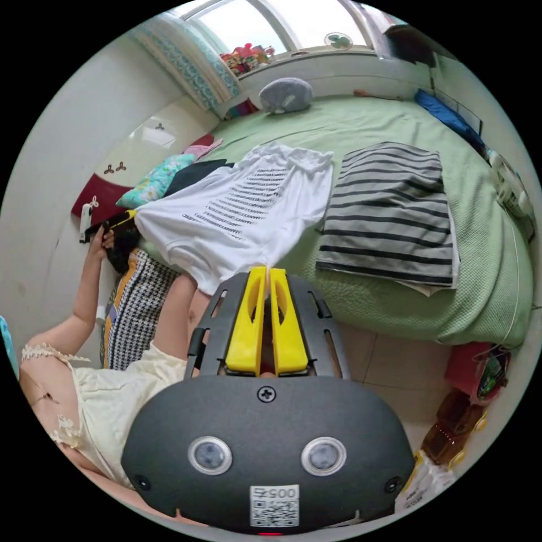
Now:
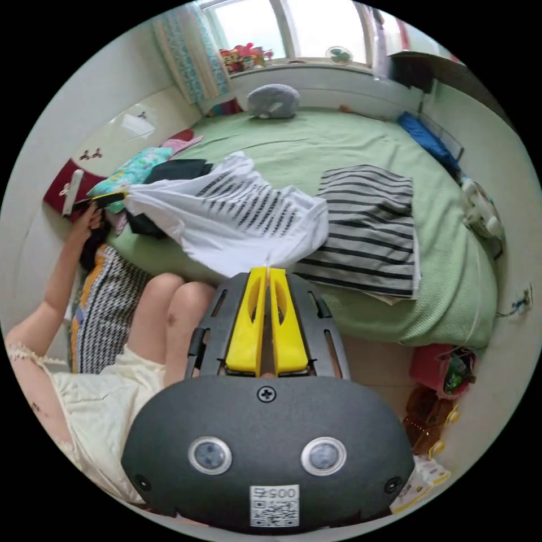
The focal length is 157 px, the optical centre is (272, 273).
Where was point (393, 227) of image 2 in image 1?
[425, 204]
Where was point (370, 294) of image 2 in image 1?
[404, 284]
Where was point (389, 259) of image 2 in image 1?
[424, 241]
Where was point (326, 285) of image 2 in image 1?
[353, 274]
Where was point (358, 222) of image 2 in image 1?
[386, 201]
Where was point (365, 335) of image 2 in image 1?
[399, 332]
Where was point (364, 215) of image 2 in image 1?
[391, 194]
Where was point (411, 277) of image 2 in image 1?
[450, 262]
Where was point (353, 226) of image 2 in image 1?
[381, 205]
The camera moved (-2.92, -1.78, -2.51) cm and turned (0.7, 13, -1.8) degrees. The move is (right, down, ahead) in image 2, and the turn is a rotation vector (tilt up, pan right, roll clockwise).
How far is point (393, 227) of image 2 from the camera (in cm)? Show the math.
Match in image 1: (425, 204)
Lens distortion: too large to triangulate
Depth ≈ 31.4 cm
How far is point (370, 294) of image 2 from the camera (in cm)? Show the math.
Match in image 1: (404, 284)
Lens distortion: too large to triangulate
Depth ≈ 32.5 cm
